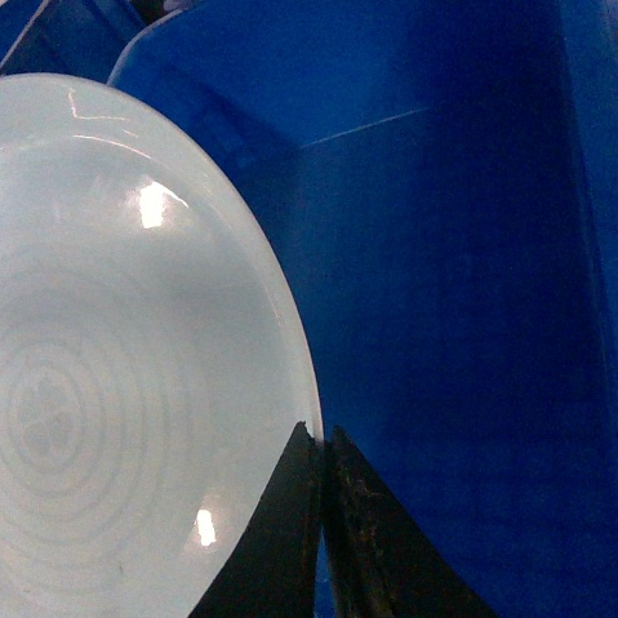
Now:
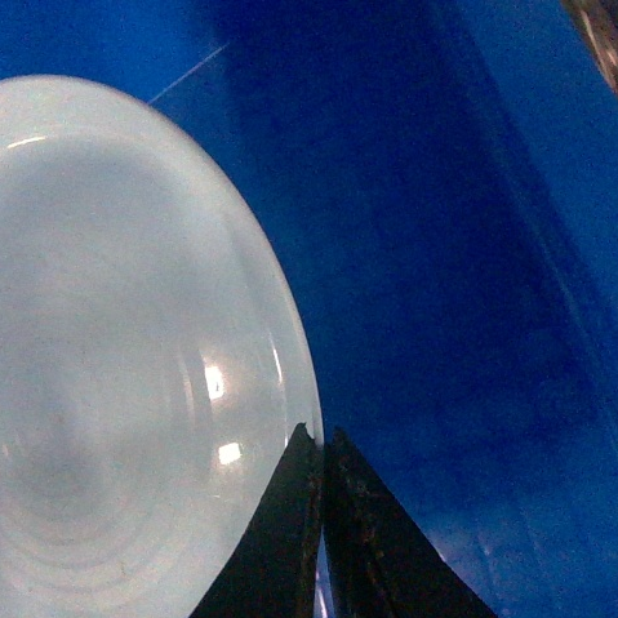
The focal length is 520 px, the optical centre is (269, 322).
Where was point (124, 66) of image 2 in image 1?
[312, 109]
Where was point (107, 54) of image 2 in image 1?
[303, 97]
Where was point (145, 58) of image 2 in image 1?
[329, 107]
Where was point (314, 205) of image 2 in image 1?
[426, 255]
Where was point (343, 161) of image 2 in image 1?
[462, 228]
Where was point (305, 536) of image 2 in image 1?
on the gripper
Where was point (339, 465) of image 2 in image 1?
on the gripper
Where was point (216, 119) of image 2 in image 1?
[368, 168]
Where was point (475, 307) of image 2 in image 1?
[534, 368]
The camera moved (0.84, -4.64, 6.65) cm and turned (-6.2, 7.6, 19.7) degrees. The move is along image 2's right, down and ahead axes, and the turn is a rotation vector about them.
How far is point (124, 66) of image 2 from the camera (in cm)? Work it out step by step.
Same point in image 1: (312, 109)
Lens distortion: small
With the camera's turn undone = (312, 109) rotated by (6.2, -7.6, -19.7) degrees = (156, 49)
Parallax in x = 156 − 124 = 32 px
Pixels from centre = 156 − 269 = -113 px
Depth = (focal length × move right − pixels from centre × move ahead) / parallax = (520 × 0.84 − (-113) × 6.65) / 32 = (436.8 − (-751.45)) / 32 = 1188.25 / 32 = 37.1 cm
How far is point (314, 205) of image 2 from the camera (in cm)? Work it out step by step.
Same point in image 1: (426, 255)
Lens distortion: small
With the camera's turn undone = (426, 255) rotated by (6.2, -7.6, -19.7) degrees = (317, 163)
Parallax in y = 163 − 205 = -42 px
Pixels from centre = 163 − 322 = -159 px
Depth = (focal length × move down − pixels from centre × move ahead) / parallax = (520 × (-4.64) − (-159) × 6.65) / (-42) = (-2412.8 − (-1057.35)) / (-42) = -1355.45 / (-42) = 32.3 cm
